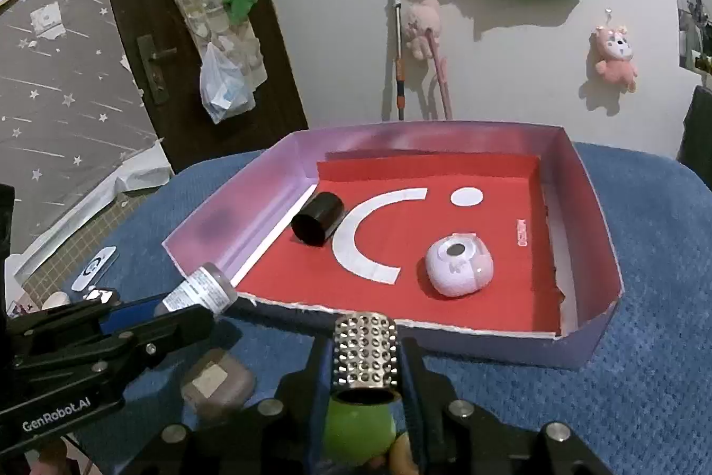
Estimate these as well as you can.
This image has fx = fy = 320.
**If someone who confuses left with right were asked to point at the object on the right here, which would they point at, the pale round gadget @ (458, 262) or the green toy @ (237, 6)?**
the green toy

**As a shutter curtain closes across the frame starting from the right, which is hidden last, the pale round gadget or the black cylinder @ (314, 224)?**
the black cylinder

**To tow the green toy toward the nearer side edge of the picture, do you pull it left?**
yes

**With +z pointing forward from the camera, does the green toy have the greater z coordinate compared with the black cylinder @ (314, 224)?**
yes

